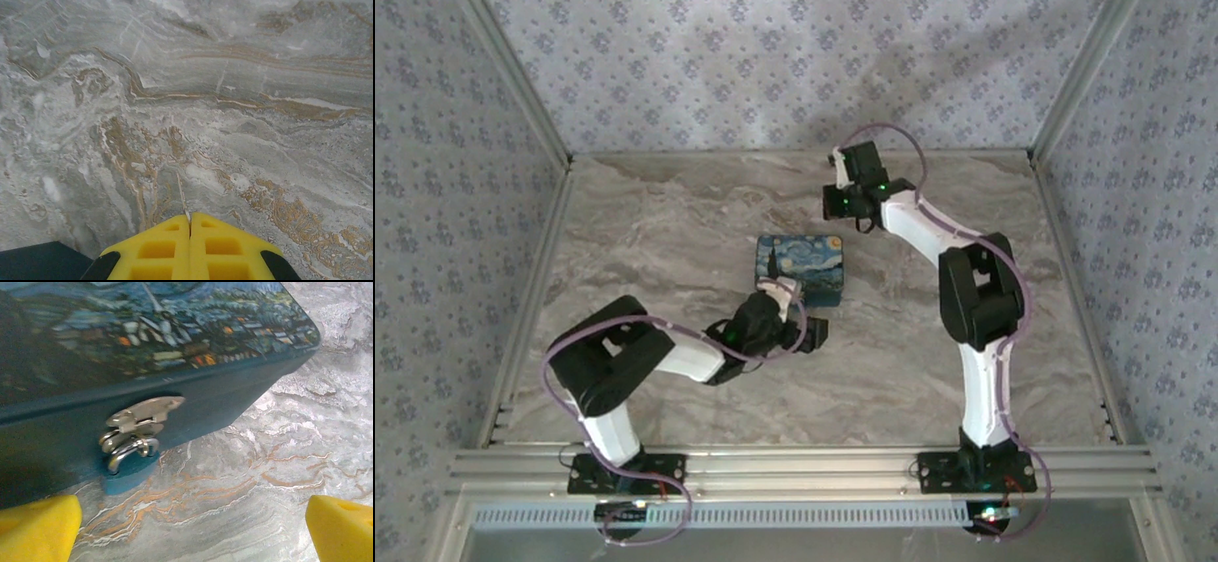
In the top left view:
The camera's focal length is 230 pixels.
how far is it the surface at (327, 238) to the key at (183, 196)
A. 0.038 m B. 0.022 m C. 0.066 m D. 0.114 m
D. 0.114 m
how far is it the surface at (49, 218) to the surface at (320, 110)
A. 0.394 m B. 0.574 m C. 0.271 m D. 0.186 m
C. 0.271 m
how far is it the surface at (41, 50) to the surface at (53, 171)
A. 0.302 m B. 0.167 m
B. 0.167 m
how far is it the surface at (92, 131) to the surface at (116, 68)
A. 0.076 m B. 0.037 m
A. 0.076 m
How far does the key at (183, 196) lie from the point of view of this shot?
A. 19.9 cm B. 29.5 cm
A. 19.9 cm
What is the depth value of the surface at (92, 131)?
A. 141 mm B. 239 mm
B. 239 mm
